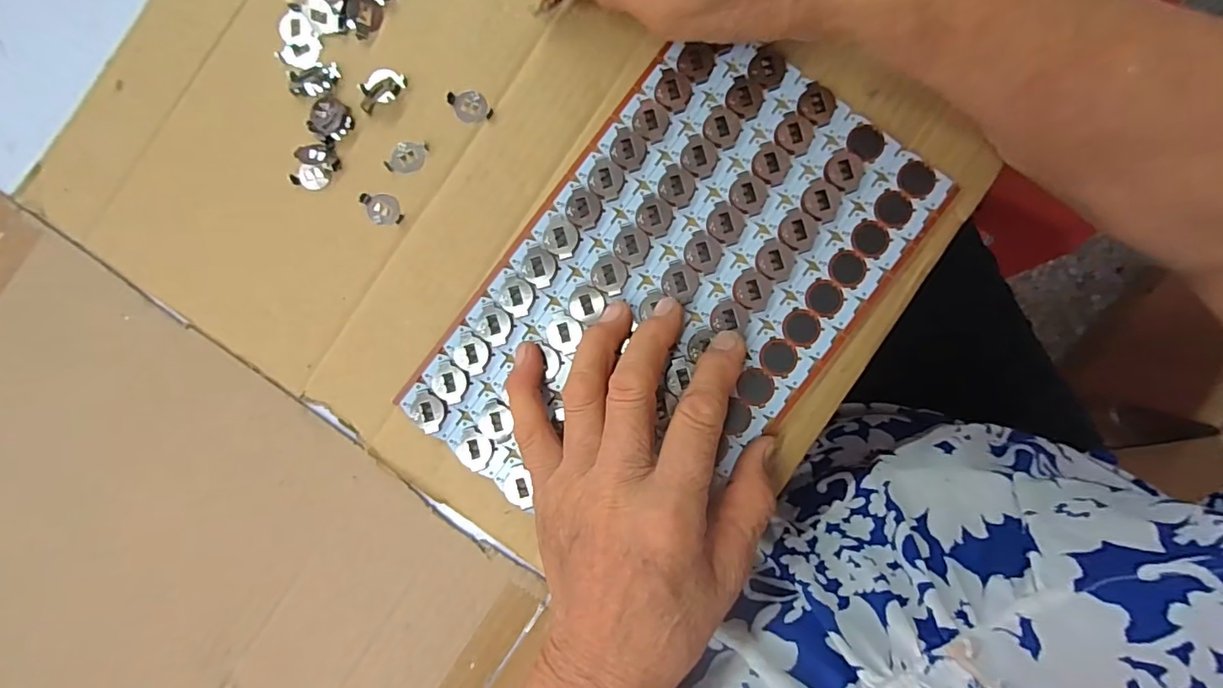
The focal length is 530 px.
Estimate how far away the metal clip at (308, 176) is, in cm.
27.2
